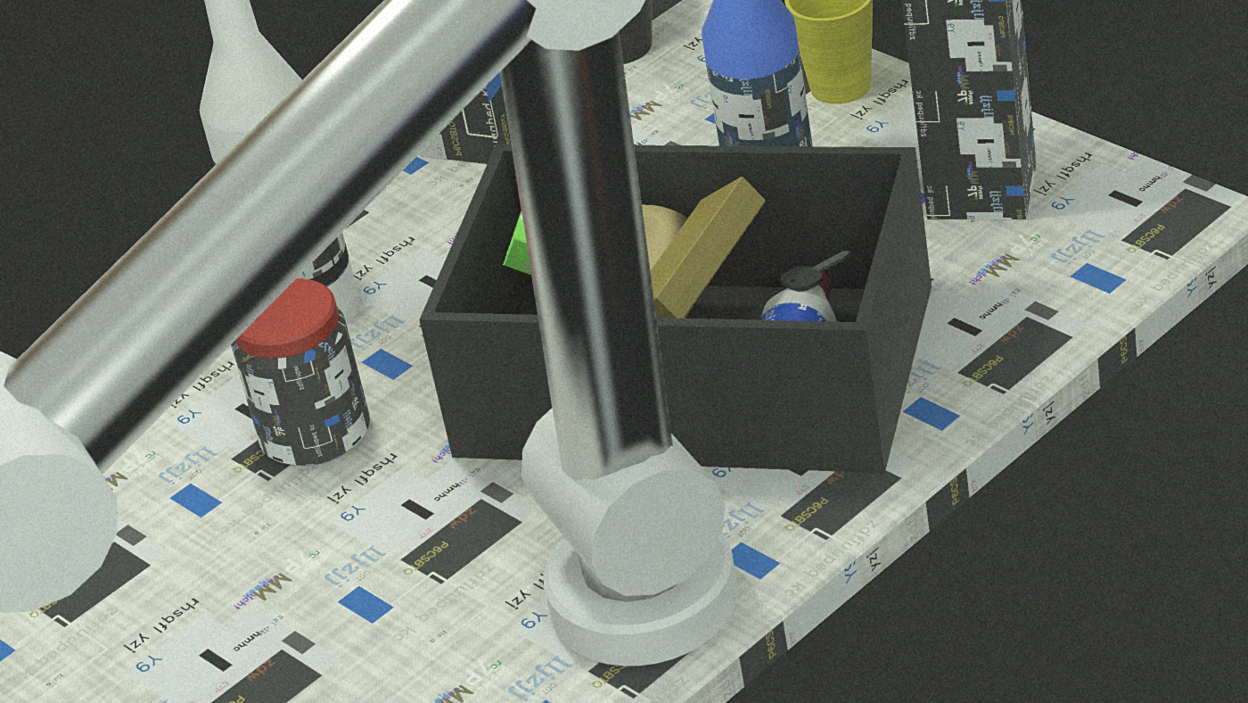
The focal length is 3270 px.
Which is the far one, the key at pixel column 809, row 275 or pixel column 1086, row 414?
Answer: pixel column 1086, row 414
How far back from the lens is the jar at pixel column 302, row 377? (in metres)
Answer: 2.20 metres
Depth reading at pixel column 107, row 386? (in metres)
Answer: 1.61 metres
quick q: pixel column 149, row 45 farther from cam than pixel column 498, row 246? (Y/N)
Answer: Y
Quick one: depth of the block at pixel column 702, row 247? (in metres)
Answer: 2.19 metres
Estimate the distance from the camera to the cup at pixel column 835, row 46. (in metres)
Answer: 2.46 metres
At what distance from the camera does pixel column 846, row 202 appear? (in metres)
Answer: 2.26 metres
What depth does the camera see pixel column 258, row 422 at? (in metres)
Answer: 2.24 metres
